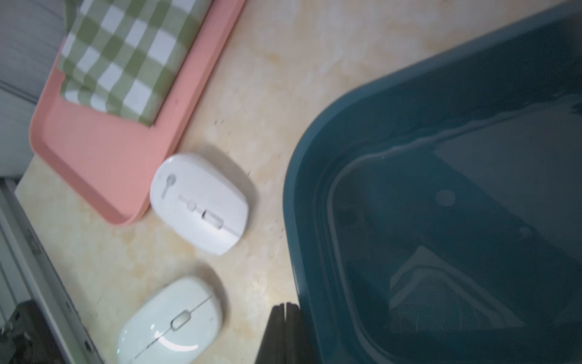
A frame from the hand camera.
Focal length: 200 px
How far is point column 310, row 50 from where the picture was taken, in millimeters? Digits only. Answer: 166
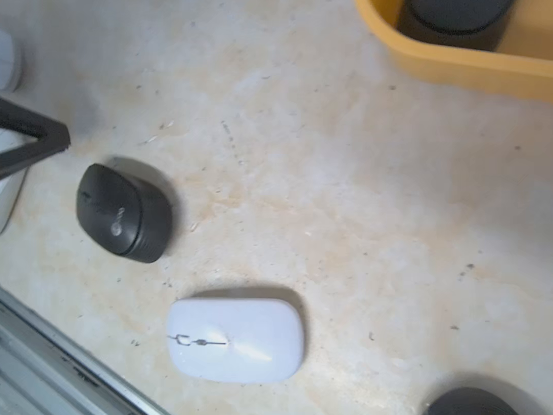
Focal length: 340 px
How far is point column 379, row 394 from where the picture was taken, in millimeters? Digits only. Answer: 217
